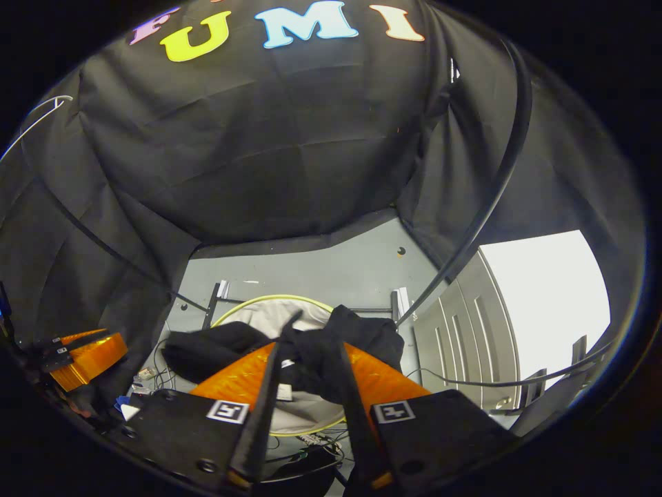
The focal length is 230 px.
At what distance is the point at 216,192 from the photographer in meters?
0.79

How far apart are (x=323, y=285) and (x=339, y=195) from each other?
45.8cm

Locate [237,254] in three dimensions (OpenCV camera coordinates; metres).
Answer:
(-0.497, 0.034, 1.102)

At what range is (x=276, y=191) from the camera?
0.87 metres

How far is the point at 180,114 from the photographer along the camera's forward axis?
1.534 feet

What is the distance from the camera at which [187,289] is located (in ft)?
3.13

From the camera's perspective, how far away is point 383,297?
877 mm

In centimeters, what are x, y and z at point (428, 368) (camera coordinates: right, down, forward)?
(31.4, 41.7, 54.3)

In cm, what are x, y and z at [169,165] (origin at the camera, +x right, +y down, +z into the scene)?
(-58.9, -36.1, 60.7)

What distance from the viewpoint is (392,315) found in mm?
805

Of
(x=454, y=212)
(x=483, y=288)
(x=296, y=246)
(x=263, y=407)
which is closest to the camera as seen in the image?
(x=263, y=407)

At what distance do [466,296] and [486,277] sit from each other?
87 mm

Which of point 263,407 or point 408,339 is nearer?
point 263,407

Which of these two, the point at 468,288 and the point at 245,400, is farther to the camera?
the point at 468,288

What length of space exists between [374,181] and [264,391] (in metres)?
0.99

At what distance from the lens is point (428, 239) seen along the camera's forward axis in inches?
38.71

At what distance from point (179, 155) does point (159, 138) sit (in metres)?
0.12

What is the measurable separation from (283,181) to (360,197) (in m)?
0.38

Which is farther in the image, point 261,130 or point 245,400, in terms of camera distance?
point 261,130

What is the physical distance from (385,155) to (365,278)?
60.7cm

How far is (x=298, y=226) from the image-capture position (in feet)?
3.53

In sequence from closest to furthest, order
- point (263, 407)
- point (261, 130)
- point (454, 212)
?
point (263, 407), point (261, 130), point (454, 212)

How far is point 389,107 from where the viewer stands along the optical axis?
0.65 meters
